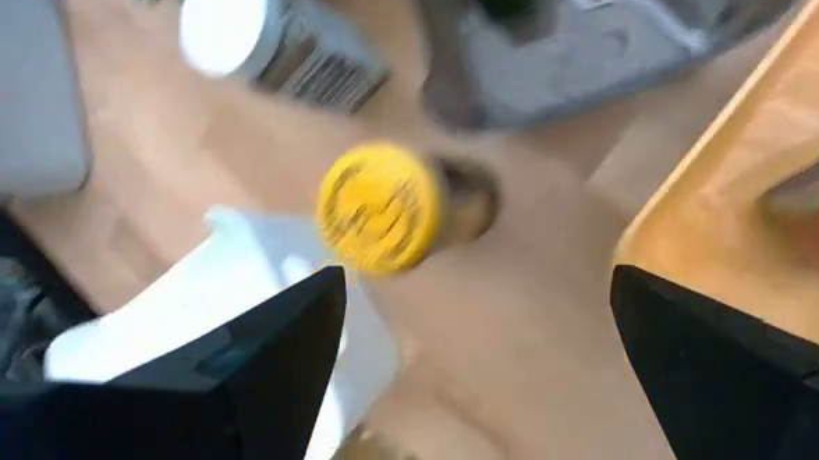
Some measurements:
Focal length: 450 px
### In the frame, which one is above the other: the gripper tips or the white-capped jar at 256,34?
the white-capped jar at 256,34

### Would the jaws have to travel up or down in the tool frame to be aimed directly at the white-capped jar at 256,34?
up

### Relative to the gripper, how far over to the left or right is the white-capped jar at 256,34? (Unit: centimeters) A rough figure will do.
9 cm to the left

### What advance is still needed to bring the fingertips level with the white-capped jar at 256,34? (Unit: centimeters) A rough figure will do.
10 cm

